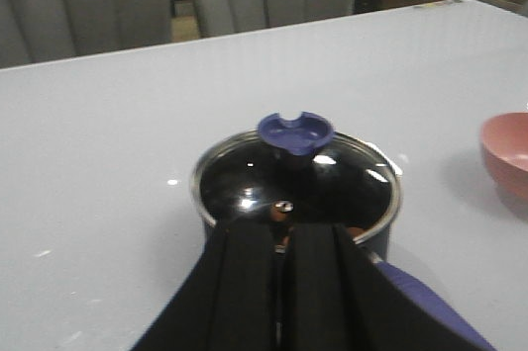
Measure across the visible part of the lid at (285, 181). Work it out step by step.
Real size ≈ 16.8 cm
Opposite edges: (195, 170), (399, 197)
Apparent size = √((399 − 195)² + (197 − 170)²) = 206 px
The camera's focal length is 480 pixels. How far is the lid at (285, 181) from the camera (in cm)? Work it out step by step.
Depth = focal length × real size / apparent size = 480 × 16.8 / 206 = 39.1 cm
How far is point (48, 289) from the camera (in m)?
0.416
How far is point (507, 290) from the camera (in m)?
0.411
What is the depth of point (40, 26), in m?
1.183
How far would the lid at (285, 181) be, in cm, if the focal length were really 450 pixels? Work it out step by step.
Depth = focal length × real size / apparent size = 450 × 16.8 / 206 = 36.7 cm
